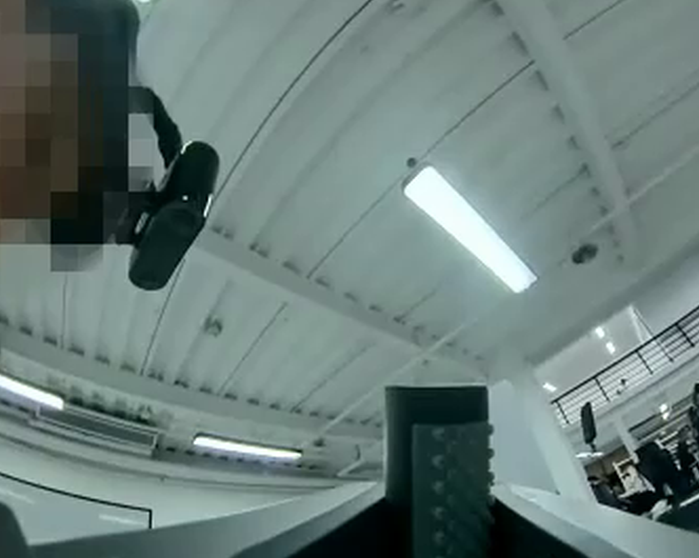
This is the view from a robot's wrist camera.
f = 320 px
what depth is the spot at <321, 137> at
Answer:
It's 162.2 centimetres away.
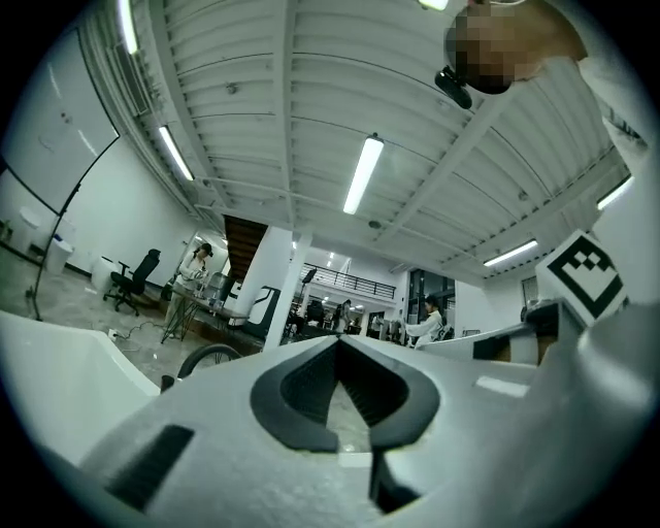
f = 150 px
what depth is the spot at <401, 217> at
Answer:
It's 236.5 centimetres away.
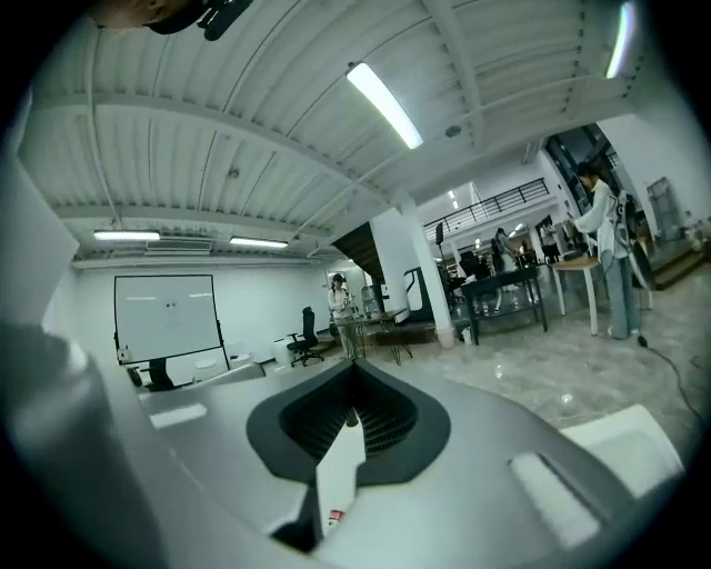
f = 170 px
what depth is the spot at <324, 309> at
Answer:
It's 531.5 centimetres away.
